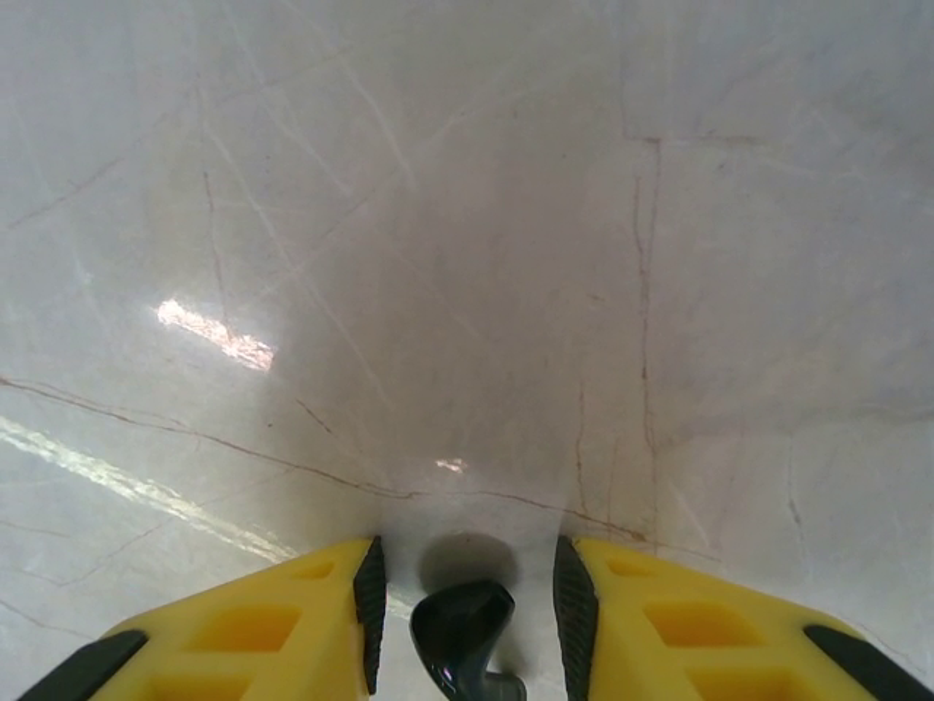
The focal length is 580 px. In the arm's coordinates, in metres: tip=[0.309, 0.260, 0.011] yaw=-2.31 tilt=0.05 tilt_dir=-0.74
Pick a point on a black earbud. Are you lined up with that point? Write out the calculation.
Black earbud: at (463, 640)
Where the gripper would land: (469, 568)
Error right in the picture ≈ -0.002 m
Error up in the picture ≈ -0.006 m
Picture right, in the arm's axes = (cos(yaw), sin(yaw)) = (cos(-2.31), sin(-2.31)) = (-0.674, -0.739)
Picture up, in the arm's axes = (-sin(yaw), cos(yaw)) = (0.739, -0.674)
Move = error right × picture right + error up × picture up = -0.002 × (-0.674, -0.739) + (-0.006) × (0.739, -0.674) = (-0.003, 0.006) m
Target = tip + move = (0.309, 0.260) + (-0.003, 0.006) = (0.306, 0.266) m
Distance to move = √((-0.003)² + 0.006²) = 0.007 m
Lined up (within 0.02 m)? 0.007 < 0.02, so yes
